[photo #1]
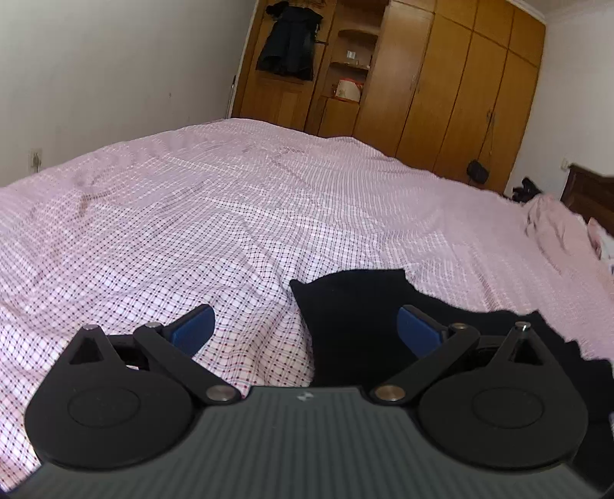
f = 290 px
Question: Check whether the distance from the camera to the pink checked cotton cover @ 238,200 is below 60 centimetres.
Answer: yes

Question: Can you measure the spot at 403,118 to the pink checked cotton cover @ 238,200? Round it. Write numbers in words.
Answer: two hundred fifty-two centimetres

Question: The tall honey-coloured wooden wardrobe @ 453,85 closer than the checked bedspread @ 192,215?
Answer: no

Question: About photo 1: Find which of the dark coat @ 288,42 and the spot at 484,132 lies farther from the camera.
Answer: the dark coat @ 288,42

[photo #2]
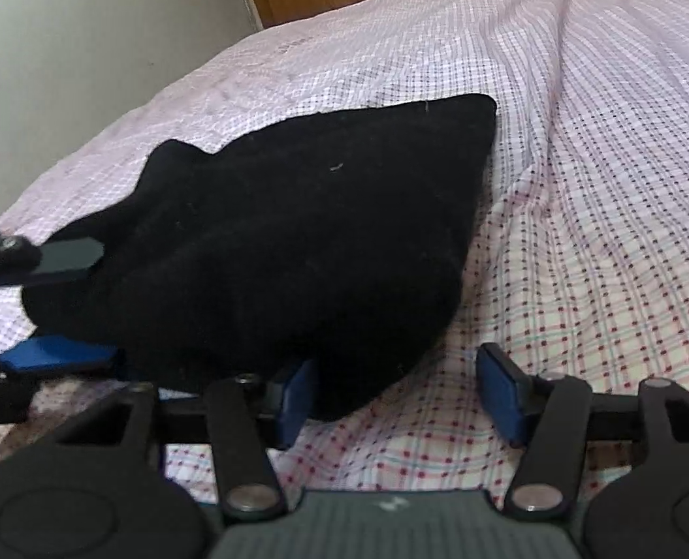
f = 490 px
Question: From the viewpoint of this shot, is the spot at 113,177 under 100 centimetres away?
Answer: yes

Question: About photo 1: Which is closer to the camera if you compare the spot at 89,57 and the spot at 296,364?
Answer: the spot at 296,364

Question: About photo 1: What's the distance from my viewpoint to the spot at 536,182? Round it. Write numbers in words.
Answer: two hundred one centimetres

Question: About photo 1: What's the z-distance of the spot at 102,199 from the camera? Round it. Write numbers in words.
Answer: thirty-eight centimetres

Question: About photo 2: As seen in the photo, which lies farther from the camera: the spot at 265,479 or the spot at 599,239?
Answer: the spot at 599,239

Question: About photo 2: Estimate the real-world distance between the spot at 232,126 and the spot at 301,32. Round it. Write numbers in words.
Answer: seventy centimetres

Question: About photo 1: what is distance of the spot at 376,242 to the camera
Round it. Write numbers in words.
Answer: forty-six centimetres

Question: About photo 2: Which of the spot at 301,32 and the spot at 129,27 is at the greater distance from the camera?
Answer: the spot at 129,27

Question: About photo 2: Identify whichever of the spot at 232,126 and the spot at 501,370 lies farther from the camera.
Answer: the spot at 232,126

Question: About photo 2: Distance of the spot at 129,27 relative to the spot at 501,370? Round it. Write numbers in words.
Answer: three hundred seventeen centimetres

